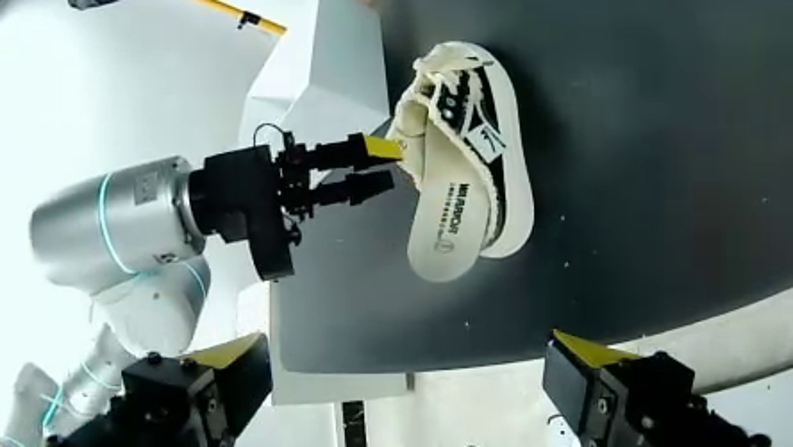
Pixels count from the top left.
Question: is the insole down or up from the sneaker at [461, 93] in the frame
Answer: down

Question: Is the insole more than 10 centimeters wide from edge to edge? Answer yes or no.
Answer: no

